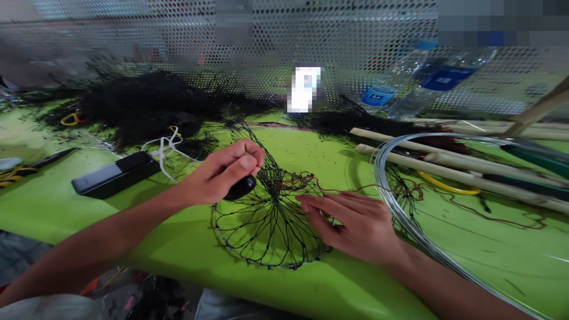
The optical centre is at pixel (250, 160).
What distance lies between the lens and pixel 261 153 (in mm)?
154

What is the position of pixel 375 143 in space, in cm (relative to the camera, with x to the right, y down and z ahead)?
(32.5, -5.8, 36.9)

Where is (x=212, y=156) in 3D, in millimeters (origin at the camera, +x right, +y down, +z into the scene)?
(-41, -4, 151)

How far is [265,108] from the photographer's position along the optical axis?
50.5 centimetres

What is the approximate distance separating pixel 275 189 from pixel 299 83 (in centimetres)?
42.8

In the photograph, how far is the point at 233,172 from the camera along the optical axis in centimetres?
13.3

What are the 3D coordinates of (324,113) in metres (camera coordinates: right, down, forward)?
(0.234, -0.191, 0.445)

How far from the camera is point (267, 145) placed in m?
0.38

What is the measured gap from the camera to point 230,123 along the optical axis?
45.3cm

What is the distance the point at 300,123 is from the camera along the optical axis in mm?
444

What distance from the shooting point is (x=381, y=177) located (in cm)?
26.8

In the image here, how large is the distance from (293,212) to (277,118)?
1.264ft

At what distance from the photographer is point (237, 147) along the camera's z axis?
153mm

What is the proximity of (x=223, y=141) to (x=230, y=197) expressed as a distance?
0.28m

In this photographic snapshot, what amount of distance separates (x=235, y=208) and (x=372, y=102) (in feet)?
1.70

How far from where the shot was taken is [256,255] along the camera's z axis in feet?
0.66

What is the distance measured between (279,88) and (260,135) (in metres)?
0.44
